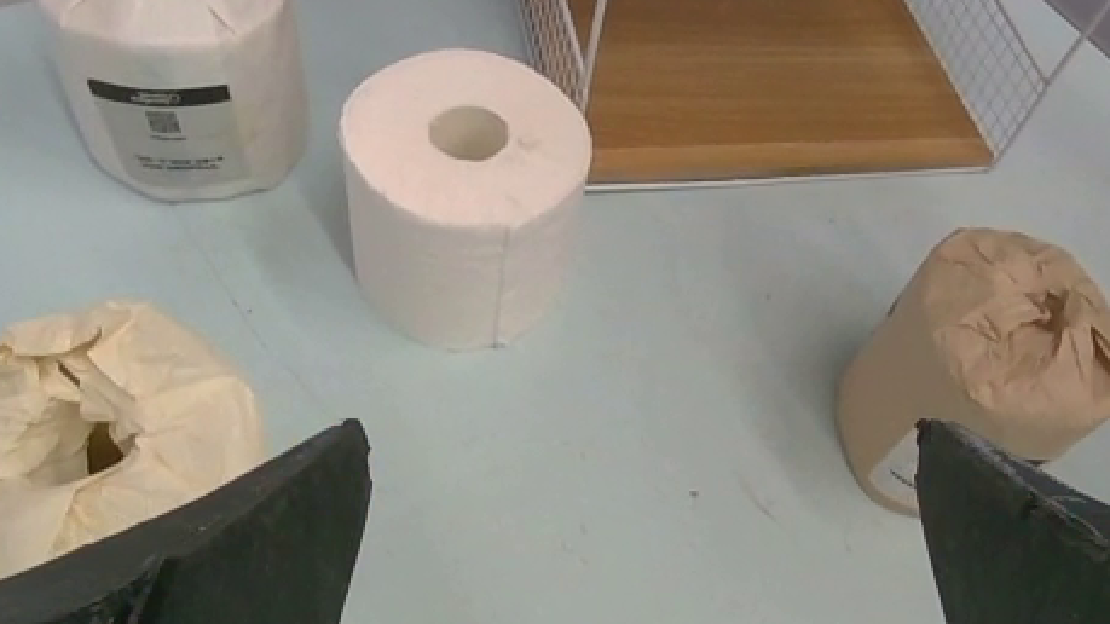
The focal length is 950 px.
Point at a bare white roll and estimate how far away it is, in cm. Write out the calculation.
Position in the image: (465, 151)
Opposite edges: (466, 52), (466, 349)
Span in the image = 349 - 52 = 297 px
True span ≈ 14.5 cm
Depth = focal length · true span / span in the image = 950 · 14.5 / 297 = 46.4 cm
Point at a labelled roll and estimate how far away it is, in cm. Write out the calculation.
Position in the image: (165, 8)
Opposite edges: (60, 74), (297, 26)
Span in the image = √((297 - 60)² + (74 - 26)²) = 242 px
True span ≈ 10.8 cm
Depth = focal length · true span / span in the image = 950 · 10.8 / 242 = 42.4 cm
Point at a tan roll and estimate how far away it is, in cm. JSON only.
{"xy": [997, 344], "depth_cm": 40.1}
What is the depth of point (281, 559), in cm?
11.5
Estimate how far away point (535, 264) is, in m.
0.45
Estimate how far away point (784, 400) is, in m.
0.51
